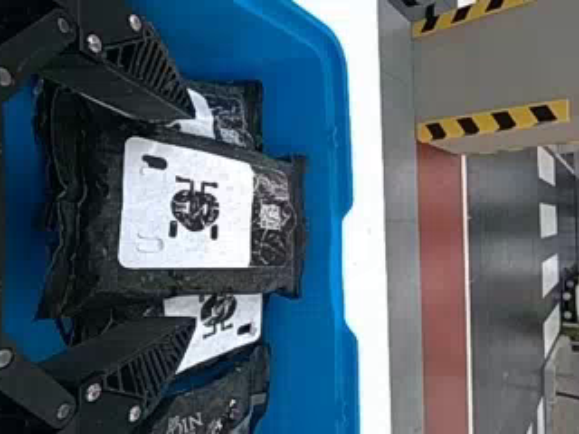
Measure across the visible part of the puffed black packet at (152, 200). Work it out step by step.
Actual size ≈ 13.2 cm
Edges: (52, 201), (301, 199)
Size in pixels = √((301 - 52)² + (201 - 199)²) = 249 px
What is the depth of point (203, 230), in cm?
19.2
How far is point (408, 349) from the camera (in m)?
2.196
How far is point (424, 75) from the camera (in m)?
2.317
